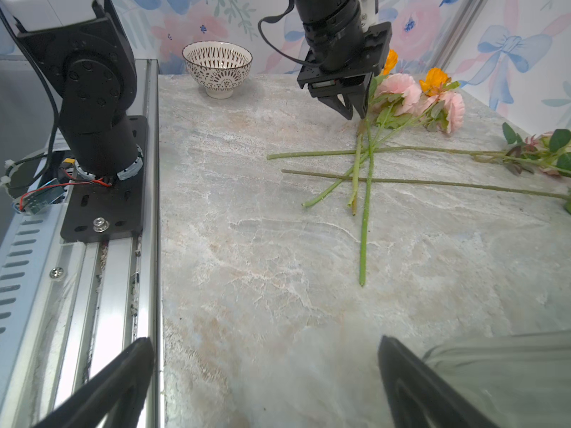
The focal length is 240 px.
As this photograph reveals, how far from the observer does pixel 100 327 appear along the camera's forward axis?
0.599 feet

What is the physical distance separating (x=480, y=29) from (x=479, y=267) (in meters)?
0.617

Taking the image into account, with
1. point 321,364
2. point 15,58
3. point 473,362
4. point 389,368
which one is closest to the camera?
point 389,368

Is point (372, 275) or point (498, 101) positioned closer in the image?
point (372, 275)

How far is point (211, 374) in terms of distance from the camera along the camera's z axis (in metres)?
0.177

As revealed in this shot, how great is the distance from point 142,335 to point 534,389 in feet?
1.071

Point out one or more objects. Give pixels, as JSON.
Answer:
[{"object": "glass vase", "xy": [535, 377]}]

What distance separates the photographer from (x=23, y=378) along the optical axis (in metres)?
0.152

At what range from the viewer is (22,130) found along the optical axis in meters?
0.292

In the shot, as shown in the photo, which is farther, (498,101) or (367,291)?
(498,101)

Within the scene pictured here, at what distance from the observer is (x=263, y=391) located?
178 millimetres

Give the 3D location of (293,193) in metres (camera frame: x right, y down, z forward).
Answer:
(0.008, -0.025, 0.309)

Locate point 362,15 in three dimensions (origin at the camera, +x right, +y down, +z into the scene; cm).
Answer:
(9.7, -23.7, 31.4)

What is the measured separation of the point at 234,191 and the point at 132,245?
123 millimetres

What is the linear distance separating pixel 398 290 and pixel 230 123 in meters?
0.318

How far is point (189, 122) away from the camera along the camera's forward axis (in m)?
0.364

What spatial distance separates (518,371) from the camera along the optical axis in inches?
8.87

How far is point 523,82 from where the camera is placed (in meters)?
0.556
